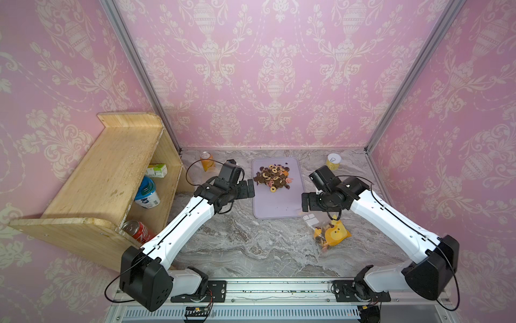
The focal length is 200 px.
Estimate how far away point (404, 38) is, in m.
0.789
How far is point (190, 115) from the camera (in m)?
1.082
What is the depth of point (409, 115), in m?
0.936
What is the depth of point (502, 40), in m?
0.577
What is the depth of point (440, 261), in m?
0.392
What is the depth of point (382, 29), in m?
0.769
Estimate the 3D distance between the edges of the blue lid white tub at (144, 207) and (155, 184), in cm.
10.2
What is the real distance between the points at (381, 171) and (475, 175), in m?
0.501
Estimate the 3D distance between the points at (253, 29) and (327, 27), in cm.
28.6
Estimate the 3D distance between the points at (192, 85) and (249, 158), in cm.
48.5
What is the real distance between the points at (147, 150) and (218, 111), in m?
0.510
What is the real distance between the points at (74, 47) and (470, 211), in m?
1.348
